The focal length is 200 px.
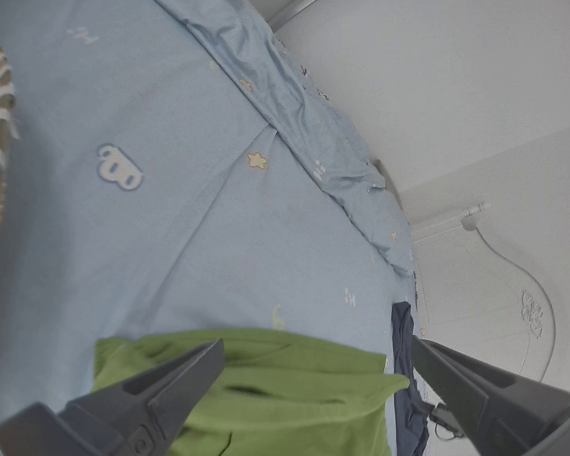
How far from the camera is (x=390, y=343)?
1.512 feet

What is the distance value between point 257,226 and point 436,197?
1556 mm

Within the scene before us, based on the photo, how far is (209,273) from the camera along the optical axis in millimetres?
195

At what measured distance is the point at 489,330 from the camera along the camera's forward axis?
0.55 m

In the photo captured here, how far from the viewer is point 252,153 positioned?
313 millimetres

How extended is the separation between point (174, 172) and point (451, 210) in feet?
4.86

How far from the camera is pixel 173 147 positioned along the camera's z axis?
0.695ft

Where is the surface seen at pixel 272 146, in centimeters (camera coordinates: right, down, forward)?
(-2.6, -14.7, 36.1)

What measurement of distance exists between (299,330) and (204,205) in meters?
0.20

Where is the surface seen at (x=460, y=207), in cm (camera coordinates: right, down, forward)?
(115.9, -15.8, 104.8)

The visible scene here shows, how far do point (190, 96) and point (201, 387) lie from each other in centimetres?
32.5

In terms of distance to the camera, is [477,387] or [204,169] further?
[204,169]

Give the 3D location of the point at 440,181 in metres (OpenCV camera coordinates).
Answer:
(1.229, -0.400, 1.327)

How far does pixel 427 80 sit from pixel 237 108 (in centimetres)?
136.5

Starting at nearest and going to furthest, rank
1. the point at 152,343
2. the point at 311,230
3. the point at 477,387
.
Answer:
the point at 477,387
the point at 152,343
the point at 311,230

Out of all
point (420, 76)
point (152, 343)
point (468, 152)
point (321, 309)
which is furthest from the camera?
point (468, 152)

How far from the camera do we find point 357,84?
110.0 centimetres

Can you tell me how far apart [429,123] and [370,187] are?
1.11 metres

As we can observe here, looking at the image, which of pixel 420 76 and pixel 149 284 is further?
pixel 420 76

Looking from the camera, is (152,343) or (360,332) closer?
(152,343)

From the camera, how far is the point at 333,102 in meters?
1.22

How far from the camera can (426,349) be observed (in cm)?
6.7

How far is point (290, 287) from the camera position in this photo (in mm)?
271
